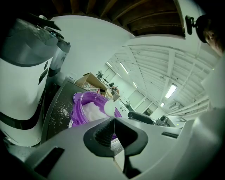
Compare the surface at 121,45 with the scoop at 109,107: which one is closer to the camera? Format: JSON
Answer: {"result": "scoop at 109,107"}
Compare the surface at 138,104 with the surface at 92,95: which one is closer to the camera? Format: JSON
Answer: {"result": "surface at 92,95"}
Compare the surface at 110,55 with the surface at 107,72: which one is closer to the camera? Format: JSON
Answer: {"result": "surface at 110,55"}
Compare the surface at 116,49 with the surface at 138,104: which one is closer to the camera? Format: JSON
Answer: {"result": "surface at 116,49"}
